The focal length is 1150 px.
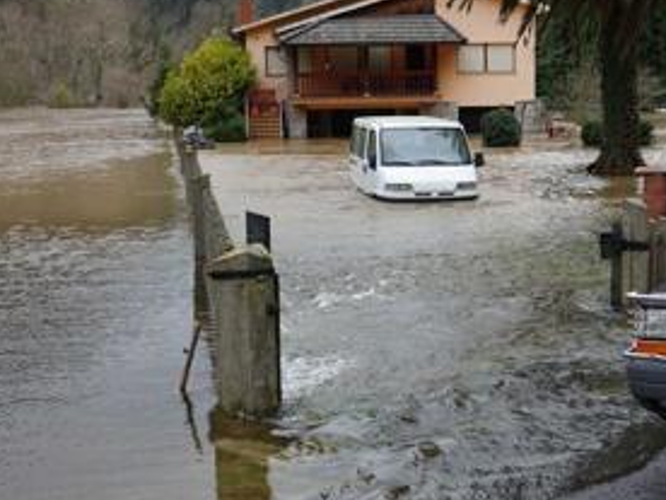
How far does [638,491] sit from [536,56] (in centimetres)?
4141

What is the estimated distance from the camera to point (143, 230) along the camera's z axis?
1954cm

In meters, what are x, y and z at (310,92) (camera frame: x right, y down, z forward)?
(-0.83, -5.84, 42.78)

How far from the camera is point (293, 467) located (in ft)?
23.1

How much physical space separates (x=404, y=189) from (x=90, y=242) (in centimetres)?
589

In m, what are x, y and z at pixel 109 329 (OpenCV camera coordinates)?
(-2.22, 0.79, 11.78)

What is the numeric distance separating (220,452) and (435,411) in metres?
1.50

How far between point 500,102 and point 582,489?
3792 cm

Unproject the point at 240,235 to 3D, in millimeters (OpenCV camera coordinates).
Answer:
(-1361, -219, 17173)

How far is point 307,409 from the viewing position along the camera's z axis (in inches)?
322

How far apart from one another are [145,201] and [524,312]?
46.8ft

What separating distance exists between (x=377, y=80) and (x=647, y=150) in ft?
41.9

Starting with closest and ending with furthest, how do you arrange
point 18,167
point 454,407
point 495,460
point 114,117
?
point 495,460
point 454,407
point 18,167
point 114,117

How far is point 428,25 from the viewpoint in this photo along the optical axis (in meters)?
41.5

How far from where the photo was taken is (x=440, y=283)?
13.0 m

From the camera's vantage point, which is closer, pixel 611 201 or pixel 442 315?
pixel 442 315

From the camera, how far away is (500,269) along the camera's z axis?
13.8 meters

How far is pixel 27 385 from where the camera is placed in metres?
9.69

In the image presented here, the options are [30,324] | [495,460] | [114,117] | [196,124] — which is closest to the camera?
[495,460]

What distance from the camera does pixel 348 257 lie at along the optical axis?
15269 mm

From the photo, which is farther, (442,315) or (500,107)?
(500,107)

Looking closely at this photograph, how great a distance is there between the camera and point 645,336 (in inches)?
216
